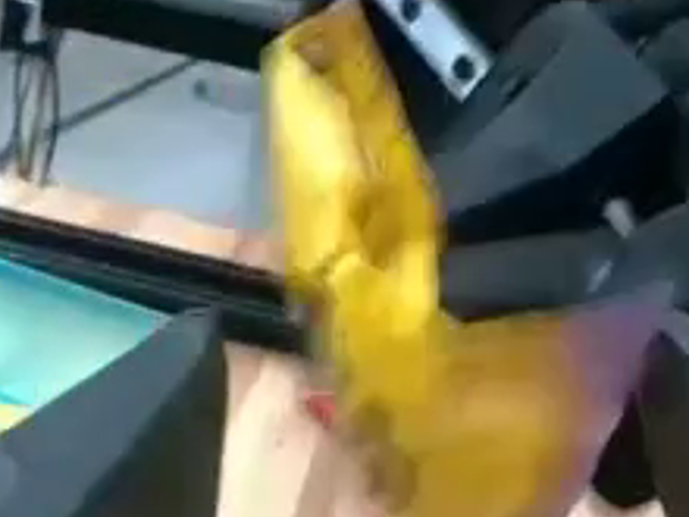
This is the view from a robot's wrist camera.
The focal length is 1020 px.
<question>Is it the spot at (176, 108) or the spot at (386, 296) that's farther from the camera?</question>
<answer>spot at (176, 108)</answer>
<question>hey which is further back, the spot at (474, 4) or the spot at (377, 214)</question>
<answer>spot at (474, 4)</answer>
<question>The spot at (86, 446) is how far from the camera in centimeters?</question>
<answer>7.4</answer>
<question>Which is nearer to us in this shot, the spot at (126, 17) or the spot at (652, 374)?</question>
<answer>spot at (652, 374)</answer>
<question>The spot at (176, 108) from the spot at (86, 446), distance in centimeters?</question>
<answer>405.9</answer>
